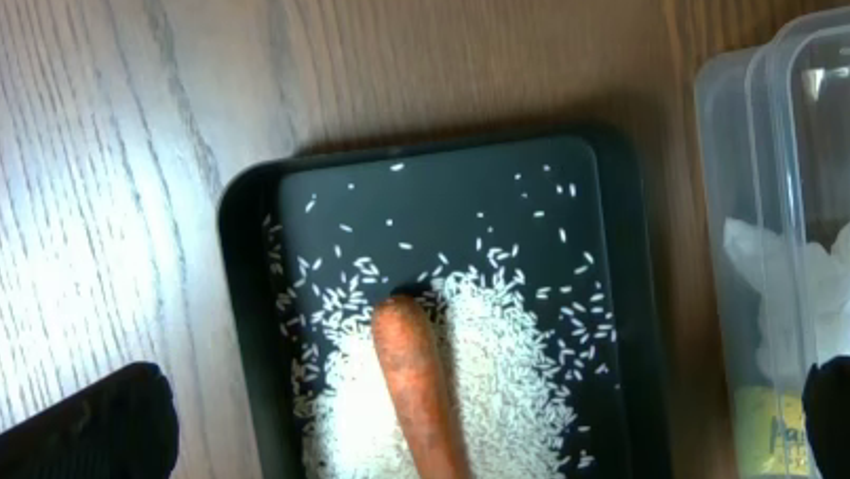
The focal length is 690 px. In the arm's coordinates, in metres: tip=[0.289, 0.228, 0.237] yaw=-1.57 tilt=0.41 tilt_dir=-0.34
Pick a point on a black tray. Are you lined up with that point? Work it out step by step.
Black tray: at (422, 186)
Where the gripper would land: (412, 186)
Gap right in the image ≈ 0.005 m
Gap up in the image ≈ 0.000 m
Image right, in the arm's axes = (cos(yaw), sin(yaw)) = (cos(-1.57), sin(-1.57)) = (0.001, -1.000)
Image up, in the arm's axes = (-sin(yaw), cos(yaw)) = (1.000, 0.001)
Move = gap right × image right + gap up × image up = 0.005 × (0.001, -1.000) + 0.000 × (1.000, 0.001) = (0.000, -0.005) m
New position = tip + move = (0.289, 0.228) + (0.000, -0.005) = (0.289, 0.223) m
Length of the move = √(0.000² + (-0.005)²) = 0.005 m
Lined up (within 0.02 m)? 0.005 < 0.02, so yes
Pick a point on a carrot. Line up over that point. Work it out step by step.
Carrot: at (403, 340)
Where the gripper would land: (412, 186)
Gap right in the image ≈ -0.005 m
Gap up in the image ≈ -0.069 m
Image right, in the arm's axes = (cos(yaw), sin(yaw)) = (cos(-1.57), sin(-1.57)) = (0.001, -1.000)
Image up, in the arm's axes = (-sin(yaw), cos(yaw)) = (1.000, 0.001)
Move = gap right × image right + gap up × image up = -0.005 × (0.001, -1.000) + (-0.069) × (1.000, 0.001) = (-0.069, 0.005) m
New position = tip + move = (0.289, 0.228) + (-0.069, 0.005) = (0.220, 0.233) m
Length of the move = √((-0.069)² + 0.005²) = 0.069 m
Lined up before the move (within 0.02 m)? 0.069 ≥ 0.02, so no
